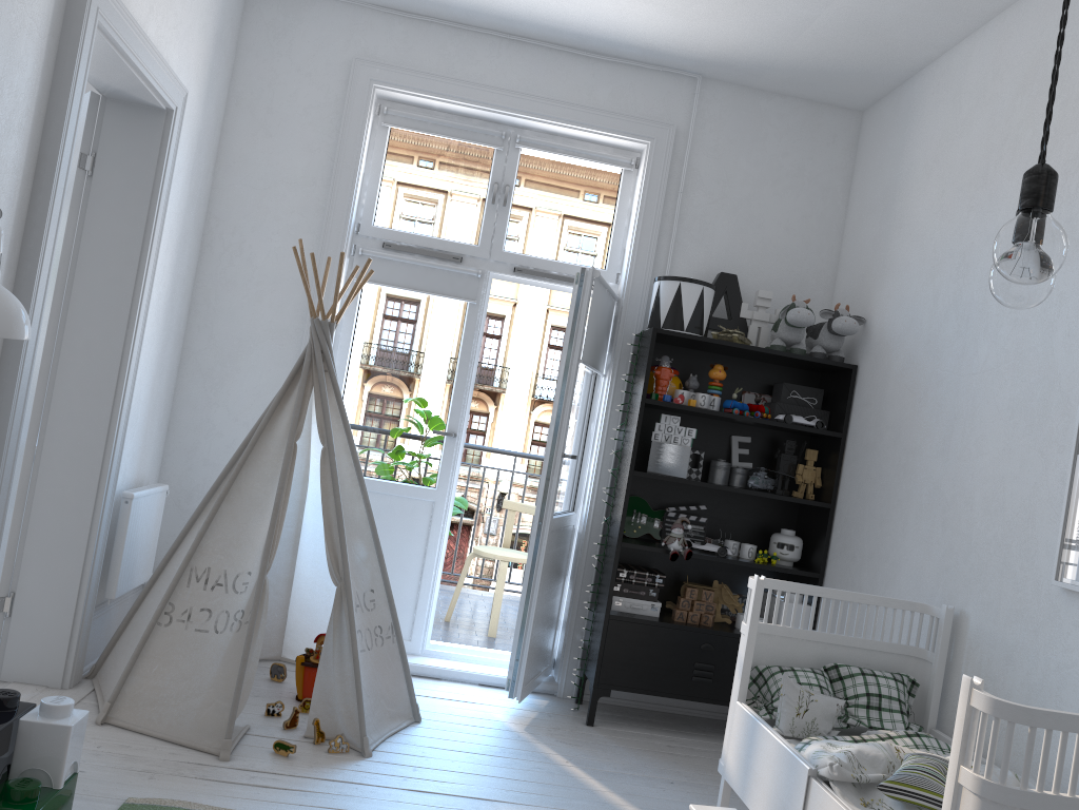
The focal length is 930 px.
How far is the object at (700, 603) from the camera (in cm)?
416.4
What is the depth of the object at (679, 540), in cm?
391.4
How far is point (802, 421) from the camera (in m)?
4.032
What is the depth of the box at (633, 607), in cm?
408.1
